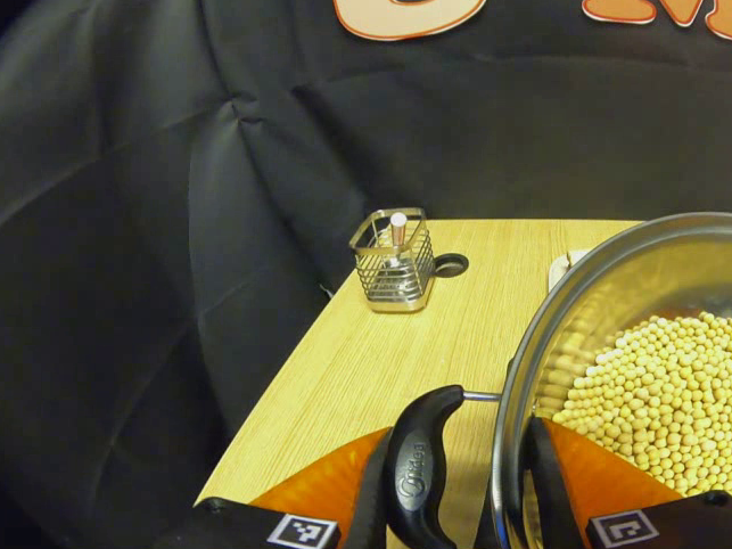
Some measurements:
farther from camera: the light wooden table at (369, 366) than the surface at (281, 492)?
yes
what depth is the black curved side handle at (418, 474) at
about 10.2cm
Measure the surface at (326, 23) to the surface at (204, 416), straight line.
about 85.9cm
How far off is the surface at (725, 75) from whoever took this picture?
about 25.3cm
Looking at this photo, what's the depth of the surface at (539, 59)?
about 39.4cm
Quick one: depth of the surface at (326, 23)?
about 47.8cm
